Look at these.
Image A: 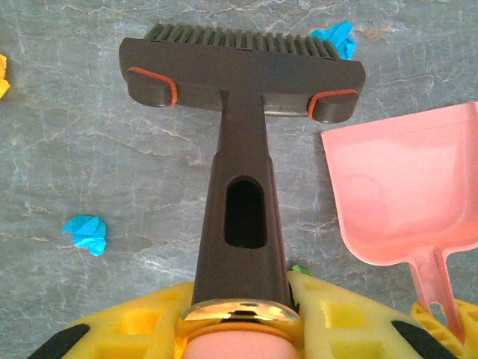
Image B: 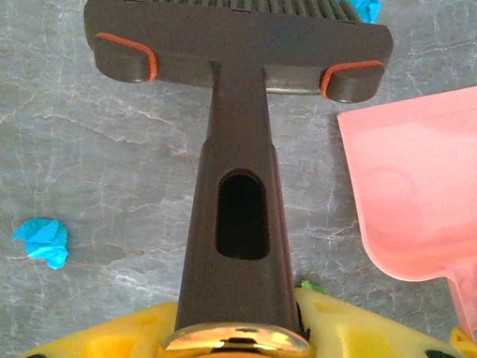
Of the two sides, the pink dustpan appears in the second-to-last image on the right.
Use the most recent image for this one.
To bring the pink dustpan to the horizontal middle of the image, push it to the left.
